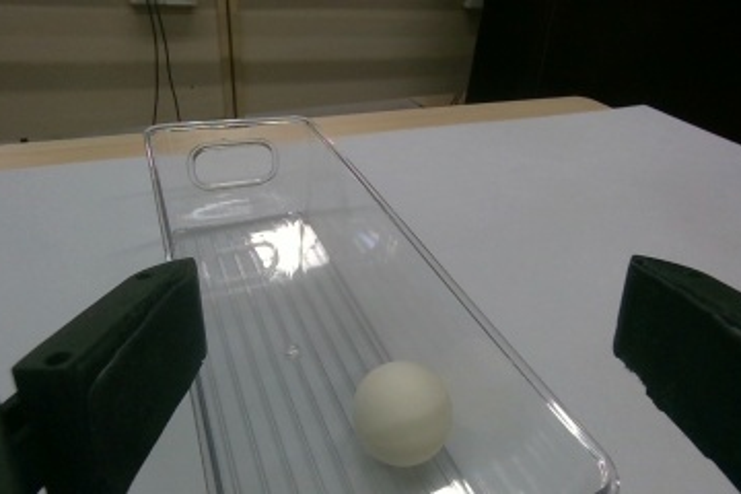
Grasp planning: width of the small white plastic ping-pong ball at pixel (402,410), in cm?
Maybe 3.7 centimeters.
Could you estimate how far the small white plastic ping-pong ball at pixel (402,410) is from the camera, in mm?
168 millimeters.
